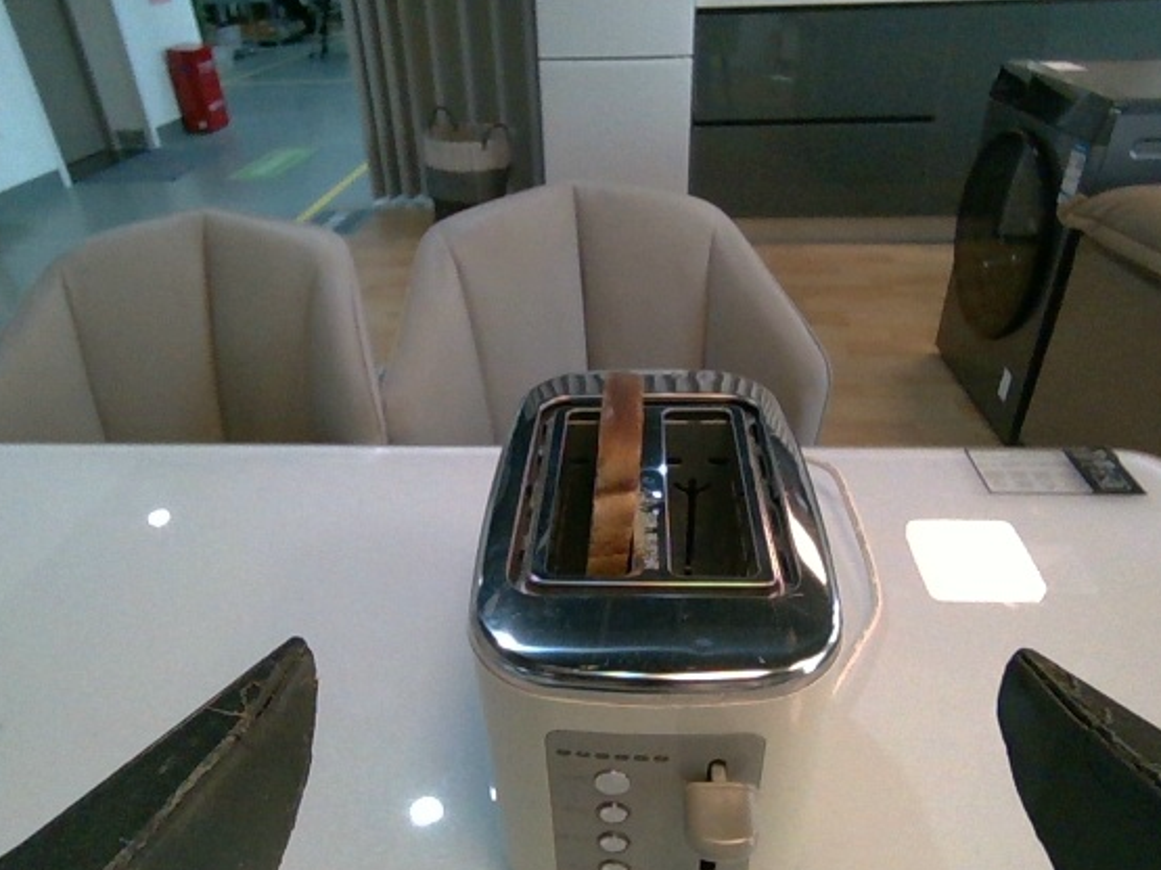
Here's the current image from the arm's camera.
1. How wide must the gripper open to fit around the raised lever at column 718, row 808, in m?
0.025 m.
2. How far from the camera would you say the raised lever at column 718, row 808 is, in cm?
32.8 cm.
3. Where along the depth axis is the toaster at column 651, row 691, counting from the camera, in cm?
30.4 cm.
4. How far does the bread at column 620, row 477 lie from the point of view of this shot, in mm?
365 mm.
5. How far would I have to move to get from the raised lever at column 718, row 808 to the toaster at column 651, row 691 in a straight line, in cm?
6.4 cm.
